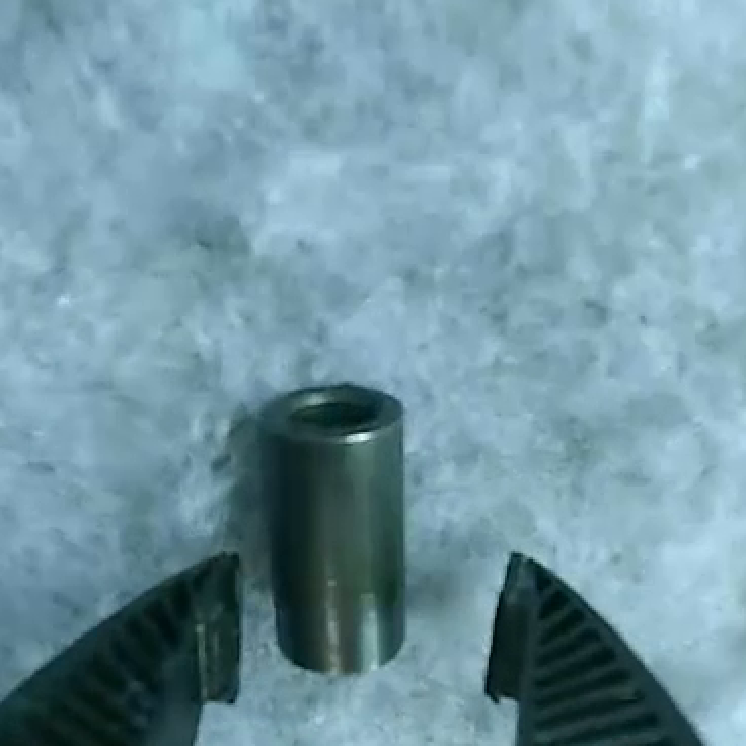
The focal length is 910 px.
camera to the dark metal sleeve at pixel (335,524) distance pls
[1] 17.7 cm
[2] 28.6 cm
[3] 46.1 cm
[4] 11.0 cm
[4]

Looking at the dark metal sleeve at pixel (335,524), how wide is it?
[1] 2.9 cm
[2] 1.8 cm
[2]

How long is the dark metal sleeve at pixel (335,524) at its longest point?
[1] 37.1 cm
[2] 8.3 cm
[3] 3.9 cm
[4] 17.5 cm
[3]

